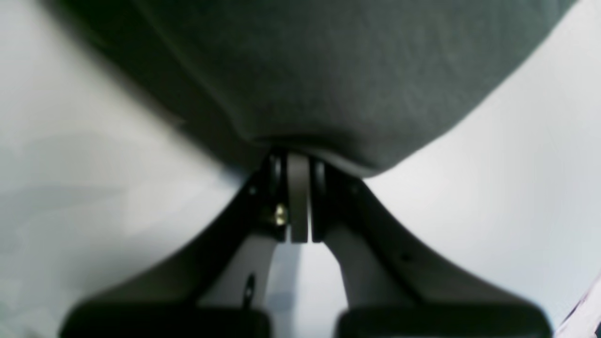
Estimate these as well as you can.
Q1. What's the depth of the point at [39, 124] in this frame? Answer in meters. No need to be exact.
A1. The point at [39, 124] sits 0.08 m from the camera.

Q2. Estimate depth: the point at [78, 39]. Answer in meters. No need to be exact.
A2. In camera coordinates, the point at [78, 39] has a depth of 0.08 m.

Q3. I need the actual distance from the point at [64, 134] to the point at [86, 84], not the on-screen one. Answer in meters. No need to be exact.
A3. The direct distance between the point at [64, 134] and the point at [86, 84] works out to 0.02 m.

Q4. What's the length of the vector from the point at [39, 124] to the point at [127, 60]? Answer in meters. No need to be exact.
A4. The segment joining the point at [39, 124] and the point at [127, 60] has a length of 0.04 m.

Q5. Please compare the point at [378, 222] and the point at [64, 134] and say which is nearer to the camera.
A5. Weighing the point at [378, 222] against the point at [64, 134] for camera distance, the nearer is the point at [378, 222].

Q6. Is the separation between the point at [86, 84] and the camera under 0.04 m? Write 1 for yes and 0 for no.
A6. 0

